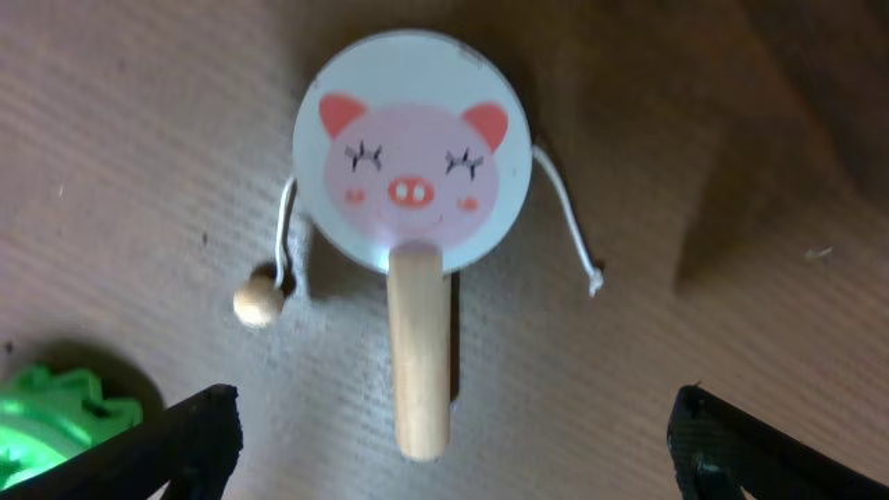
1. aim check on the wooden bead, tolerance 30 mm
No.
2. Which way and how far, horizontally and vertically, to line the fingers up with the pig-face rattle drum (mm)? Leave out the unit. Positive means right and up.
(-6, +53)
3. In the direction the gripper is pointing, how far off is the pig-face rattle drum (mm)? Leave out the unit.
20
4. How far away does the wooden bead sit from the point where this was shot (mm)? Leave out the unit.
112
